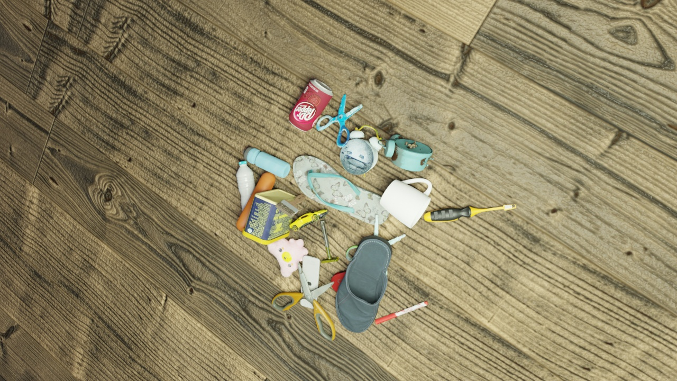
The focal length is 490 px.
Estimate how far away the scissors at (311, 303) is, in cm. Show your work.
Edges: (272, 298), (335, 337)
Physical size across the view ≈ 18.8 cm
Size in the image = √((335 − 272)² + (337 − 298)²) = 74 px
Distance = focal length × physical size ÷ size in the image = 490 × 18.8 ÷ 74 = 124.5 cm
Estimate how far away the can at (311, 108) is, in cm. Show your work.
Edges: (324, 83), (295, 127)
Physical size across the view ≈ 12.3 cm
Size in the image = √((324 − 295)² + (127 − 83)²) = 53 px
Distance = focal length × physical size ÷ size in the image = 490 × 12.3 ÷ 53 = 113.7 cm
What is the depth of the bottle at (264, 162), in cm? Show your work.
Edges: (244, 151), (289, 172)
Physical size across the view ≈ 12.4 cm
Size in the image = √((289 − 244)² + (172 − 151)²) = 50 px
Distance = focal length × physical size ÷ size in the image = 490 × 12.4 ÷ 50 = 121.5 cm
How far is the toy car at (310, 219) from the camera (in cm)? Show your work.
Edges: (289, 227), (326, 209)
Physical size across the view ≈ 10.2 cm
Size in the image = √((326 − 289)² + (227 − 209)²) = 41 px
Distance = focal length × physical size ÷ size in the image = 490 × 10.2 ÷ 41 = 121.9 cm
